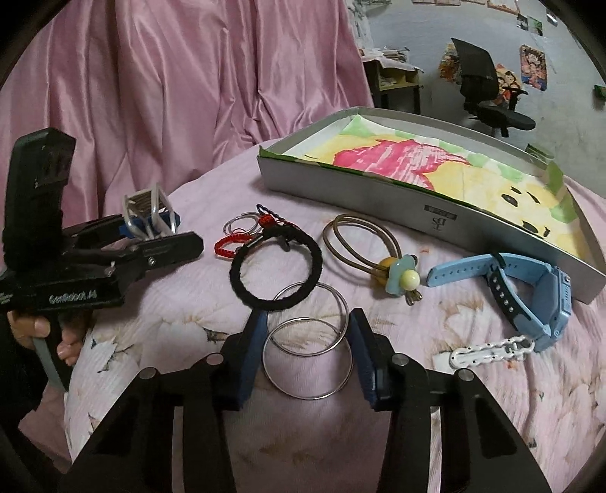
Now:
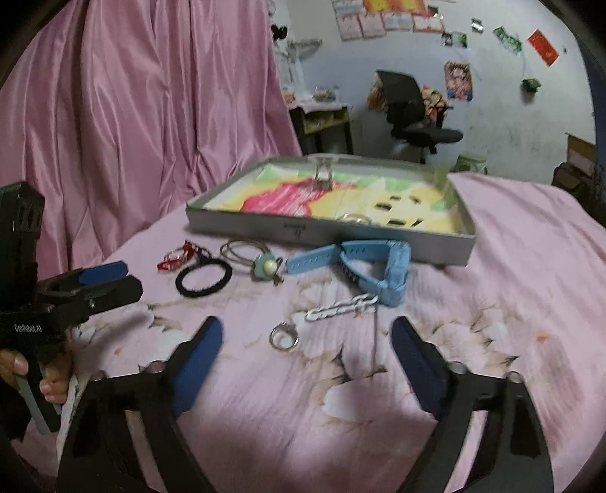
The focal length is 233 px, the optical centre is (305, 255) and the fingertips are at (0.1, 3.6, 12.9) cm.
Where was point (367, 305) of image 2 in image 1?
[524, 353]
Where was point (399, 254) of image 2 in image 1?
[565, 289]
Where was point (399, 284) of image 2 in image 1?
[561, 331]
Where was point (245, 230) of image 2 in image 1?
[354, 200]
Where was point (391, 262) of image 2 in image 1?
[559, 300]
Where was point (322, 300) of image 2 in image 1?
[471, 337]
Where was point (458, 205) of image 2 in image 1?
[579, 221]
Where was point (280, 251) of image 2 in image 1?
[408, 243]
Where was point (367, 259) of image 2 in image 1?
[512, 277]
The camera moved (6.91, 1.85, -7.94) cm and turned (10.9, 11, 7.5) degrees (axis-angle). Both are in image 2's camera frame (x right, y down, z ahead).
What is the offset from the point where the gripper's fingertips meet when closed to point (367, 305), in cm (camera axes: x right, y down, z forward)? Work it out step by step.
In image 1: (524, 353)
Lens distortion: too large to triangulate
Estimated depth ≈ 17.2 cm
Right of the camera ≈ 4.8 cm
Down from the camera ≈ 3.8 cm
Offset = (right, down, depth) − fingertips = (4.8, 3.8, 17.2) − (0.1, 3.6, 12.9) = (4.7, 0.2, 4.3) cm
Between the fingers? no
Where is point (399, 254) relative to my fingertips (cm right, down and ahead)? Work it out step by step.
In image 1: (565, 289)
Lens distortion: too large to triangulate
Estimated depth ≈ 17.6 cm
Right of the camera ≈ 7.6 cm
Down from the camera ≈ -0.1 cm
Offset = (right, down, depth) − fingertips = (7.6, -0.1, 17.6) − (0.1, 3.6, 12.9) = (7.5, -3.7, 4.7) cm
Between the fingers? no
